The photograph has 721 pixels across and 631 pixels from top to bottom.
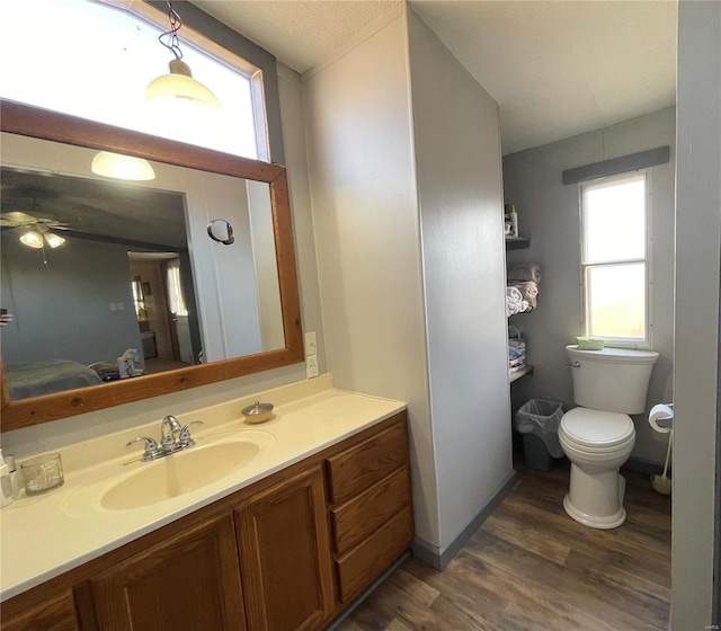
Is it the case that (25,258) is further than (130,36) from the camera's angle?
No

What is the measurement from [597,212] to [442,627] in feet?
8.54

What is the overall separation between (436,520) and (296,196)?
1717mm

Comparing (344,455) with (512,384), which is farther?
(512,384)

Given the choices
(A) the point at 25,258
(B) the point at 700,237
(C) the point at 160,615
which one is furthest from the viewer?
(A) the point at 25,258

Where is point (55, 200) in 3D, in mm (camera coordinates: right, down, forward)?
(-997, -378, 1089)

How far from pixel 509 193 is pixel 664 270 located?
1.16m

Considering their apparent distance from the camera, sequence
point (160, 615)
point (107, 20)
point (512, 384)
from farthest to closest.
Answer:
point (512, 384) > point (107, 20) > point (160, 615)

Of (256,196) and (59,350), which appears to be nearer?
(59,350)

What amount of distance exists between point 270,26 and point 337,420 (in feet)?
5.52

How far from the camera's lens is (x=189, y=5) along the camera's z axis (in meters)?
1.31

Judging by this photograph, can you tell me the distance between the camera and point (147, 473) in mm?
1118

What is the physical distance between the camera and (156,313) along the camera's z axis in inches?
50.8

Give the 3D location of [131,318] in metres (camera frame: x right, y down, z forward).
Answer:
(-0.85, 0.01, 1.23)

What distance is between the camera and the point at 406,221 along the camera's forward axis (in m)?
1.43

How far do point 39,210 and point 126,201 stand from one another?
0.25 metres

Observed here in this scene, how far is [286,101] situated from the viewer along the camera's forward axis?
1681 millimetres

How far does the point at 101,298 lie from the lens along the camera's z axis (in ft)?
3.83

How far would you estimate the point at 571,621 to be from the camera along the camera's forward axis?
1.30 meters

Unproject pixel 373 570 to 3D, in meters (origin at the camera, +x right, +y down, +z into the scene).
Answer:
(0.06, 1.08, 1.42)

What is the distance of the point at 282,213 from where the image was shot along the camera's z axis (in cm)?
164

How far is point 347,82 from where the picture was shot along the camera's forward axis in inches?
61.1

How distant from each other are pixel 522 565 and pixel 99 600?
168 cm
